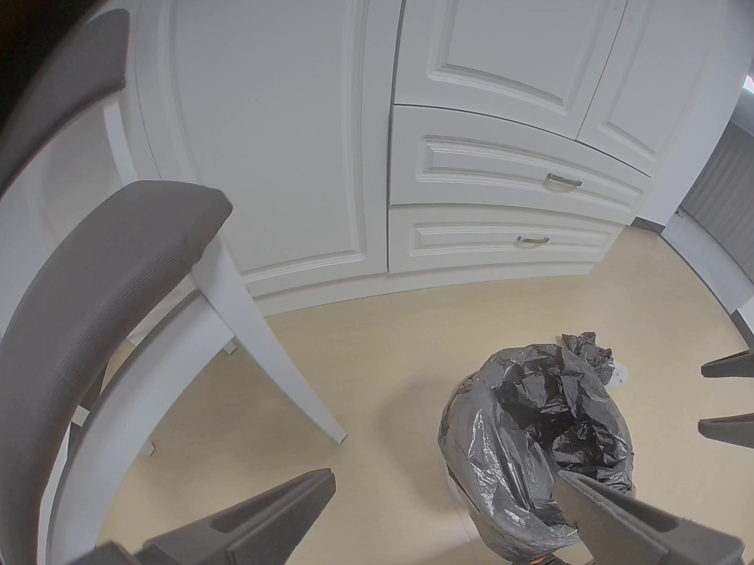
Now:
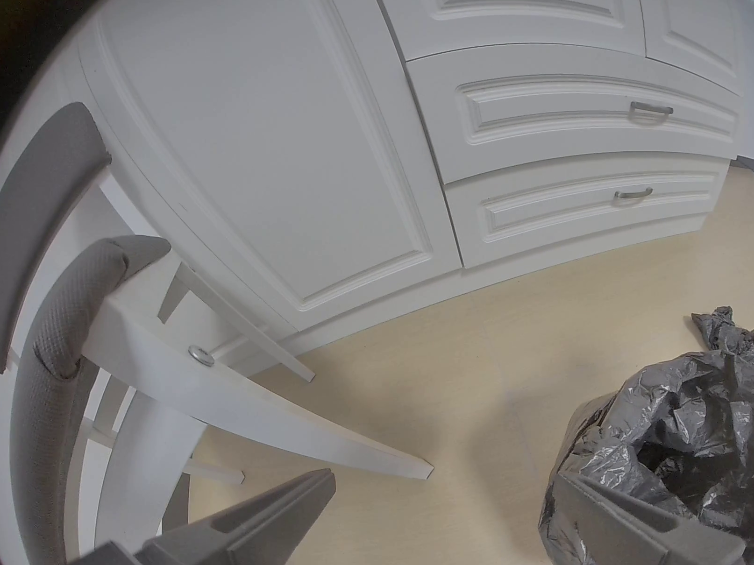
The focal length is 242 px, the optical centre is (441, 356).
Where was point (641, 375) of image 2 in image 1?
[500, 353]
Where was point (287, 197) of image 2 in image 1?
[261, 180]
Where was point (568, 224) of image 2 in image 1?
[477, 254]
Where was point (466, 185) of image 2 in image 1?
[406, 209]
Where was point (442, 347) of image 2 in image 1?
[359, 335]
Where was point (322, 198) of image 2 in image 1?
[290, 189]
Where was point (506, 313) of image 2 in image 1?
[416, 315]
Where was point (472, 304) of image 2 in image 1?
[389, 303]
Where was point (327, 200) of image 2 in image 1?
[294, 191]
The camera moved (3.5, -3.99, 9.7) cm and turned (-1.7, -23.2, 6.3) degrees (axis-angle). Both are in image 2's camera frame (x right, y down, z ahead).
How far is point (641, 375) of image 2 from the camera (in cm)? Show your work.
Same point in image 1: (500, 353)
Lens distortion: too large to triangulate
Depth by eye ≈ 14.5 cm
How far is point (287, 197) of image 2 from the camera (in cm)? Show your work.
Same point in image 1: (261, 180)
Lens distortion: too large to triangulate
Depth by eye ≈ 28.3 cm
